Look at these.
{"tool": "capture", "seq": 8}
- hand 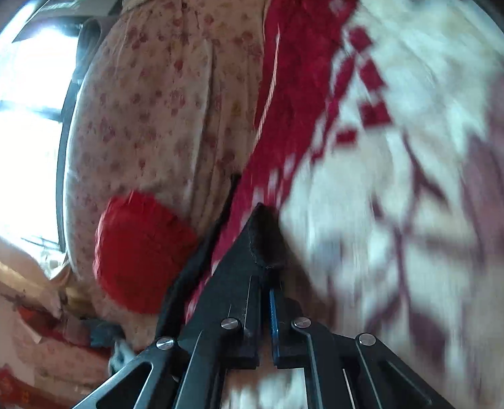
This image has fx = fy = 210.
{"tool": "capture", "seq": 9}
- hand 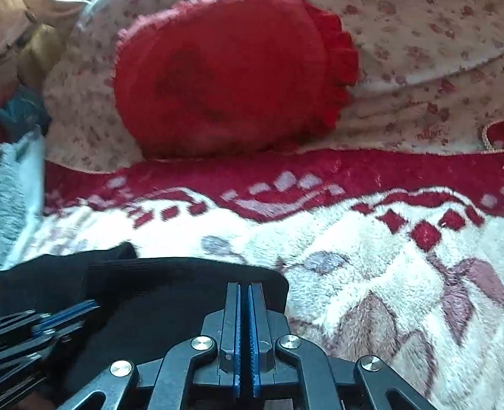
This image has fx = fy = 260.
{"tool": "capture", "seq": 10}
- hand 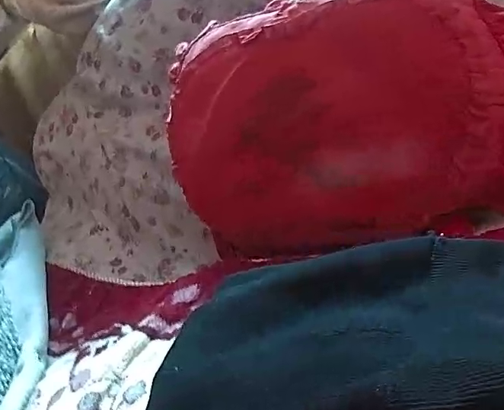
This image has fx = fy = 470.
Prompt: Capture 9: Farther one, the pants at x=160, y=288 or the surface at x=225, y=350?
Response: the pants at x=160, y=288

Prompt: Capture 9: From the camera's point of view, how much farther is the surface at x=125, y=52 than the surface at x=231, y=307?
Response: about 0.264 m

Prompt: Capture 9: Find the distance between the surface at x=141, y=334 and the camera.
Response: about 0.138 m

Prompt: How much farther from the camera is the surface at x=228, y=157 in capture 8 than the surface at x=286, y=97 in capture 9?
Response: 0.081 m

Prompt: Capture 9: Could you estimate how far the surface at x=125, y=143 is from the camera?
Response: about 0.561 m

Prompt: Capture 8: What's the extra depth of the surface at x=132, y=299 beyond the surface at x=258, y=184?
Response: about 0.240 m

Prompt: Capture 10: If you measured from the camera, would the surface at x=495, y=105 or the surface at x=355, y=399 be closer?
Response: the surface at x=355, y=399

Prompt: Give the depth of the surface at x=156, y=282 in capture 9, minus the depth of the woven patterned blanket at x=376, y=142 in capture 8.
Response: 0.043 m

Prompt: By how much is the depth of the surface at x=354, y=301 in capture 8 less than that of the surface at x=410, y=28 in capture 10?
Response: 0.292 m

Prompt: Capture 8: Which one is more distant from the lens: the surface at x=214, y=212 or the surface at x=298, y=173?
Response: the surface at x=214, y=212

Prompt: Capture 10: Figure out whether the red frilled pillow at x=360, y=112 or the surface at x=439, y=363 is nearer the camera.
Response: the surface at x=439, y=363

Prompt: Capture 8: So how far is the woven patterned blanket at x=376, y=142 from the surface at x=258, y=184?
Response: about 0.148 m

